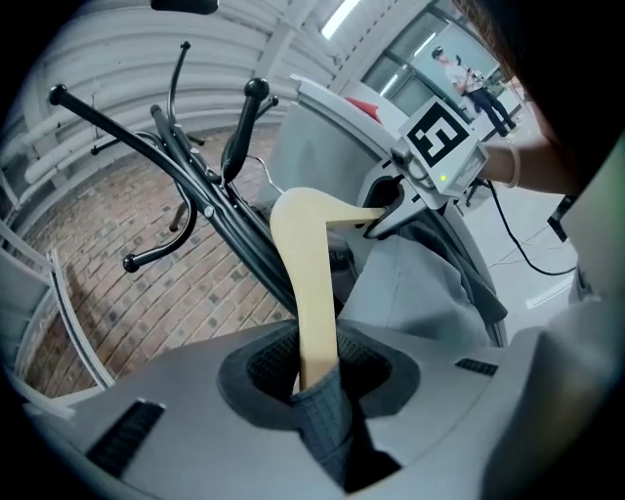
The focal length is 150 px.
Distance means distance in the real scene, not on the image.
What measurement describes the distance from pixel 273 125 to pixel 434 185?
2.05m

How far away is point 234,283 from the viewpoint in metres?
0.55

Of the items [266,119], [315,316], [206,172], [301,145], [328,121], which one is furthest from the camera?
[266,119]

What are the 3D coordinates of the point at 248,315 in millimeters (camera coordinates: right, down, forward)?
(-254, 262, 515)

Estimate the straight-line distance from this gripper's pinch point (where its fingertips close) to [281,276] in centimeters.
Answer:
5.7

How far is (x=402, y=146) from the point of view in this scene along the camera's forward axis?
142mm

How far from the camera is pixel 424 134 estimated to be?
109mm

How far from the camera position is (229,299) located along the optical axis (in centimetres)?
50.5

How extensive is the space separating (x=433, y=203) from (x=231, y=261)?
2.183 ft

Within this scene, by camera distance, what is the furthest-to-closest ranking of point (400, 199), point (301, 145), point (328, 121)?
point (301, 145) → point (328, 121) → point (400, 199)

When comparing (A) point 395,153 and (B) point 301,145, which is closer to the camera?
(A) point 395,153

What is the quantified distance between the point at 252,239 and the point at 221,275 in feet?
1.67

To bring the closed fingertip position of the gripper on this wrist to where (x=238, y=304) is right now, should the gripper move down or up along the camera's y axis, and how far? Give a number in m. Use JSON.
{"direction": "down", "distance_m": 0.163}

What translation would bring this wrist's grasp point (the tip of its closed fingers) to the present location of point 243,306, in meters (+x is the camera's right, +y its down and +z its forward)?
(-0.283, 0.172, 0.412)

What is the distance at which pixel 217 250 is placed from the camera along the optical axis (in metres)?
0.57

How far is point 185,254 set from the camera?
1.597 feet

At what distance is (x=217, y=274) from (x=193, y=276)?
0.304 ft

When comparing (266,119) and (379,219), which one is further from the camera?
(266,119)

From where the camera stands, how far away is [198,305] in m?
0.44

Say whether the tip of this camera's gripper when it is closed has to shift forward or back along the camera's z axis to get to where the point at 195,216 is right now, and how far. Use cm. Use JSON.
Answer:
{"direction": "forward", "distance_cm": 3.3}

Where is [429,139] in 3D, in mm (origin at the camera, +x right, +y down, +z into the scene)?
(118, -112, 107)

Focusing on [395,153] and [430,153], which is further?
[395,153]

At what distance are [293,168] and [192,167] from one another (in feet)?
0.93

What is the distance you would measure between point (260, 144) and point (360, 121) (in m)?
1.25

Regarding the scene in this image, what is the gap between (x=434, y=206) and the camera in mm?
143

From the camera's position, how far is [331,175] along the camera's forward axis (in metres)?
0.34

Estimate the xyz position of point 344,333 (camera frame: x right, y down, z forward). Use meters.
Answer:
(0.019, 0.053, 0.083)
